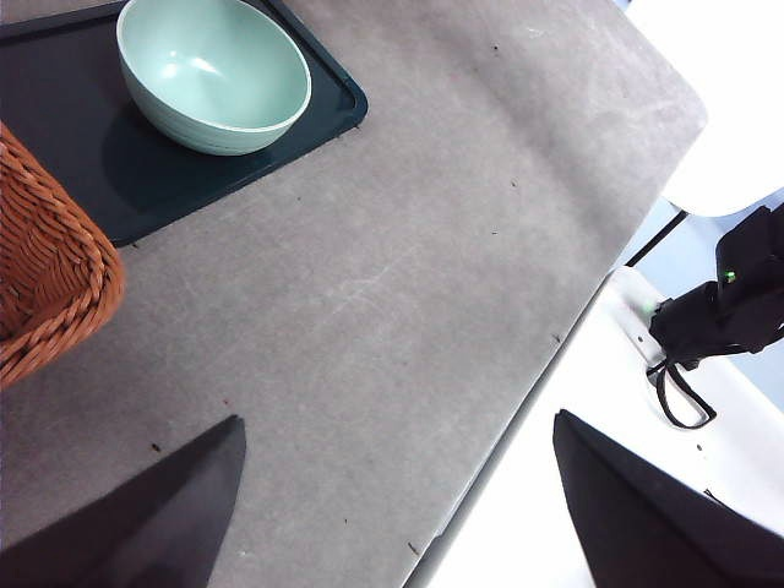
Which direction, right or left, gets the wicker basket @ (61, 268) over to the bowl @ (216, 74)? right
vertically in the picture, does the wicker basket @ (61, 268) go down or up to reach the bowl @ (216, 74)? up
The bowl @ (216, 74) stays put while the wicker basket @ (61, 268) is moved to it. Is that move closer to the camera or farther from the camera? farther
